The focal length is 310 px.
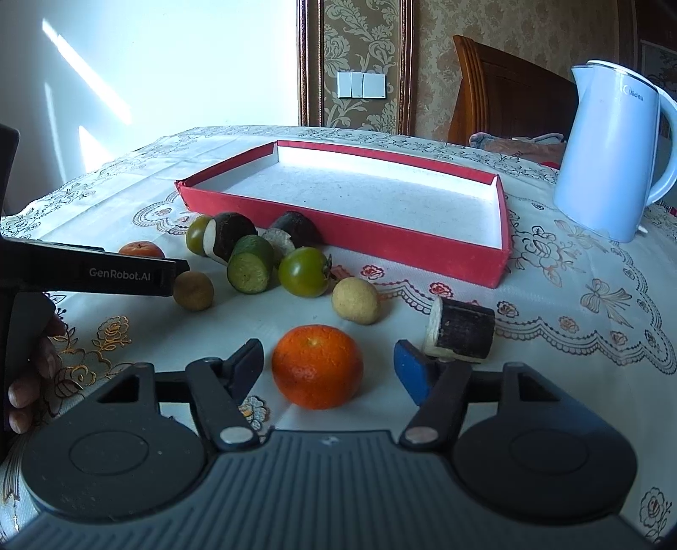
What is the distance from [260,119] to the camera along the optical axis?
93.8 cm

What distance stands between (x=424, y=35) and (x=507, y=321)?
3.956 ft

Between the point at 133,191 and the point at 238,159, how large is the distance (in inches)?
6.98

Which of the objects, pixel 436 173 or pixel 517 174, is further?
pixel 517 174

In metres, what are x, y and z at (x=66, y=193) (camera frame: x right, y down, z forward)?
(-0.509, -0.143, 0.441)

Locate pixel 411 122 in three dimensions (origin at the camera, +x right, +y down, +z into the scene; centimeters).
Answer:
(31.6, -55.4, 109.1)

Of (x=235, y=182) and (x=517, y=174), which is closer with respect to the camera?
(x=235, y=182)

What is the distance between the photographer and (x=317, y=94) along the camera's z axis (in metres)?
0.898

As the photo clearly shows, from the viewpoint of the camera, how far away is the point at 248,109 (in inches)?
35.85

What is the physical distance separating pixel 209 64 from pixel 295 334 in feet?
3.272

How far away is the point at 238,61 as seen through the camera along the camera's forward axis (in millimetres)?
809

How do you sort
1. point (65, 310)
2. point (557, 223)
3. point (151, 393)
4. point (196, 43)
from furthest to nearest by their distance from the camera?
point (196, 43)
point (557, 223)
point (65, 310)
point (151, 393)

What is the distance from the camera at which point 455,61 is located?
101.5 centimetres

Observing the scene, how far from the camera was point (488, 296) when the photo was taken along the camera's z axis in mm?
212

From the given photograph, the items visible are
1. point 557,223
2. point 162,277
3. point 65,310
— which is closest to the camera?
point 162,277

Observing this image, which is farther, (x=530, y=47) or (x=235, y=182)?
(x=530, y=47)

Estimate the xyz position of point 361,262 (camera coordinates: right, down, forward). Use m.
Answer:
(0.026, -0.004, 0.246)

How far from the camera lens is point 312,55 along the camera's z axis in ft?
2.694

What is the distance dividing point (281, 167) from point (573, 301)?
39.3cm

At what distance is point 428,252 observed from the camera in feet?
0.724

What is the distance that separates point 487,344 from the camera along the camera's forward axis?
148 mm

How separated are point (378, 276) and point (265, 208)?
11.3 centimetres

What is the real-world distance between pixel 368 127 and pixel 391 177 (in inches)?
29.34
